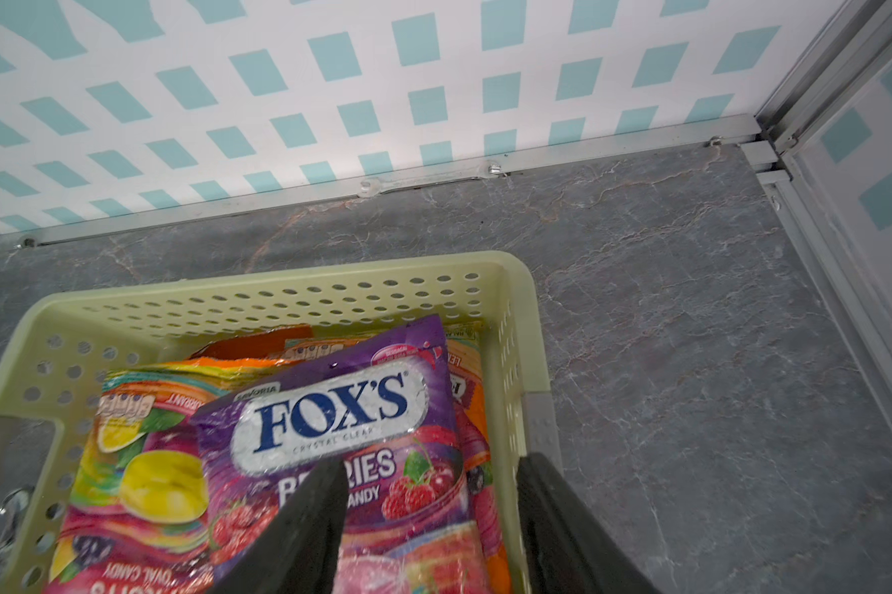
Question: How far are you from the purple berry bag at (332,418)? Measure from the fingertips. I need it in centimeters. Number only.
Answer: 8.9

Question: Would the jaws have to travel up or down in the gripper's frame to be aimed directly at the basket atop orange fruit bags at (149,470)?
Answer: down

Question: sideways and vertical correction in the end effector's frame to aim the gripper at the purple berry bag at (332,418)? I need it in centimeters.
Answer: left: 5.1 / down: 4.0

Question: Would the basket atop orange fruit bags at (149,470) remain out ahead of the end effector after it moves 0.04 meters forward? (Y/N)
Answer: Y

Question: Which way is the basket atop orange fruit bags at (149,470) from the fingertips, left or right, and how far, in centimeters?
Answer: left: 15.3

